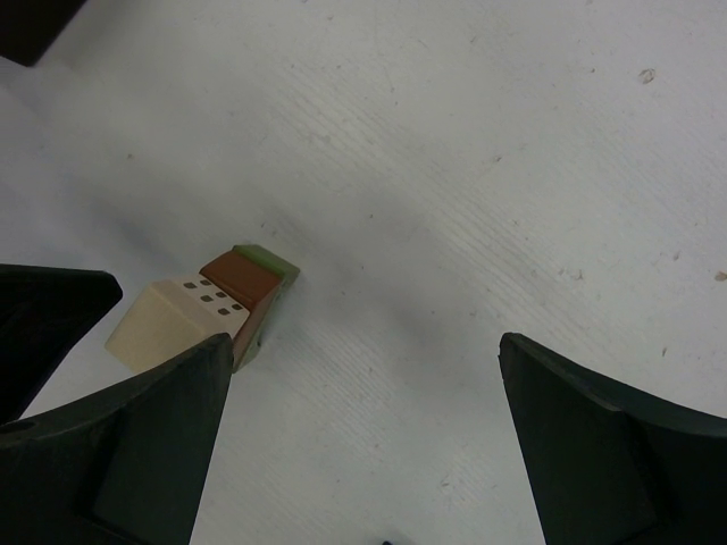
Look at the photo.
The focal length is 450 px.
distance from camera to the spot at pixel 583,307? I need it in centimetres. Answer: The range from the camera to the spot at pixel 583,307 is 23.1 centimetres.
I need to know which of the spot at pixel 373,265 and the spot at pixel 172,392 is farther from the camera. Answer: Comparing the spot at pixel 373,265 with the spot at pixel 172,392, the object at greater depth is the spot at pixel 373,265.
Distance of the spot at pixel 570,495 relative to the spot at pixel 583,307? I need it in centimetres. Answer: The spot at pixel 583,307 and the spot at pixel 570,495 sit about 15.3 centimetres from each other.
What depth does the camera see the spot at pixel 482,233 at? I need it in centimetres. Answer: The range from the camera to the spot at pixel 482,233 is 23.4 centimetres.
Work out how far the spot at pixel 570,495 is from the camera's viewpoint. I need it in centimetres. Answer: The photo places the spot at pixel 570,495 at a depth of 9.8 centimetres.
